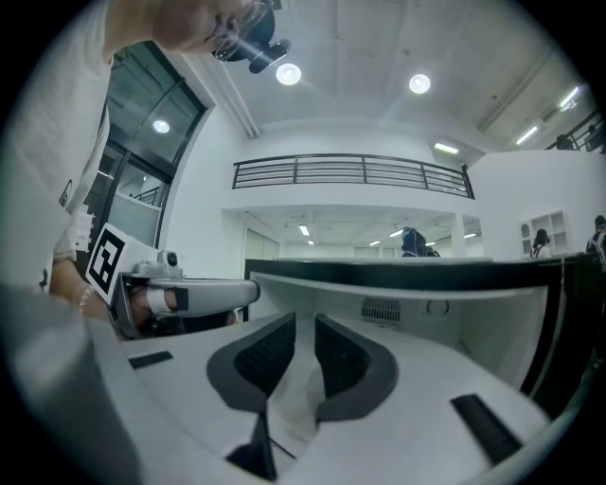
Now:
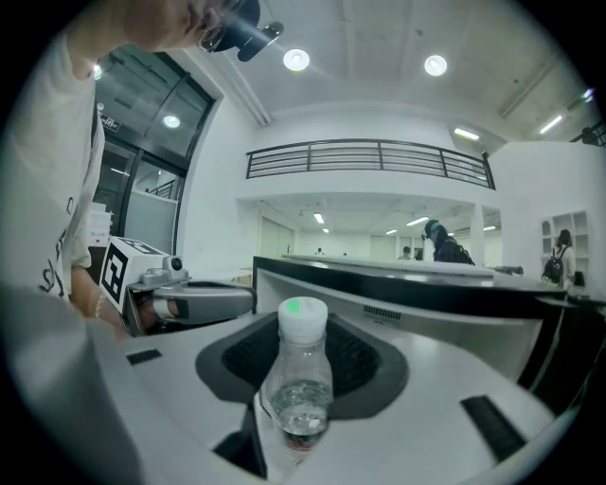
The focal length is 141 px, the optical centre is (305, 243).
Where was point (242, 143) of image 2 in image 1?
[230, 153]
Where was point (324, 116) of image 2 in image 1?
[311, 131]
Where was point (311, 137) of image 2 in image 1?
[298, 151]
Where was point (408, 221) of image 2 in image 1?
[391, 232]
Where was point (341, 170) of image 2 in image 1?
[326, 184]
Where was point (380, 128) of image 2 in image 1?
[364, 143]
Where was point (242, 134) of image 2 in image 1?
[231, 145]
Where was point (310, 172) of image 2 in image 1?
[296, 185]
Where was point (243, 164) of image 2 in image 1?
[230, 174]
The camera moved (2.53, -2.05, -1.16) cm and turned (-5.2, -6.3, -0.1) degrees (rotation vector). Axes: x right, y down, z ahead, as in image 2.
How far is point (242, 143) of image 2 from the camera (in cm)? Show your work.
Match in image 1: (230, 153)
Lens distortion: too large to triangulate
Estimated depth: about 304.4 cm
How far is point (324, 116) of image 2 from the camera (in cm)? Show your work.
Match in image 1: (311, 131)
Lens distortion: too large to triangulate
Estimated depth: about 299.5 cm
